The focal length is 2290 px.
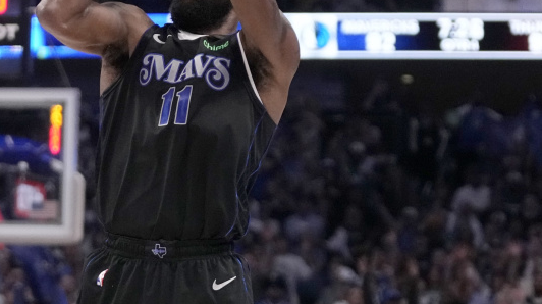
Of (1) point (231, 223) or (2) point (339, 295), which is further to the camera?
(2) point (339, 295)

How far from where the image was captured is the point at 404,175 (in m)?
25.5

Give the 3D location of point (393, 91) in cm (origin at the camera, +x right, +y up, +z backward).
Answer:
(161, 79, -3005)

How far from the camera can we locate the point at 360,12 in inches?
930

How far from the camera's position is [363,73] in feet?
99.2

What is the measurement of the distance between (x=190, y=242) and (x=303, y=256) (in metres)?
15.9

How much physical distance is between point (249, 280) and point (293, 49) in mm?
633

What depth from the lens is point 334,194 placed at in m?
24.7

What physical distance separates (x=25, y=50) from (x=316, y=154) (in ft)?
36.4

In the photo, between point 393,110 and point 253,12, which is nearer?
point 253,12

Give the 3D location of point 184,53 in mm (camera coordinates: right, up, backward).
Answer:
(-230, 263, -6132)

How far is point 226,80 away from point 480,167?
19943 mm

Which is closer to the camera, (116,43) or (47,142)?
(116,43)

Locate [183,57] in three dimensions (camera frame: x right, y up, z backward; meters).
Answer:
(-0.23, 0.25, -6.11)

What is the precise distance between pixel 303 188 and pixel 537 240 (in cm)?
343

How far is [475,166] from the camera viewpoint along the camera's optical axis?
25610 millimetres

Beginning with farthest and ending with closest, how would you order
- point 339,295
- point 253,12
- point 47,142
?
1. point 339,295
2. point 47,142
3. point 253,12

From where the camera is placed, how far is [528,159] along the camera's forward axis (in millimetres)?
25627

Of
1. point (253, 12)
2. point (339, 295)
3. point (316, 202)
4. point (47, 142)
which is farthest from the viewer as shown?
point (316, 202)

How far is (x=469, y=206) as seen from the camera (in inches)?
938

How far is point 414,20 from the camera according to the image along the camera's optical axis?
23.6 m

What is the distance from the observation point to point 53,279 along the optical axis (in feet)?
59.0

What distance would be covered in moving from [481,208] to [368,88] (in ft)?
19.9
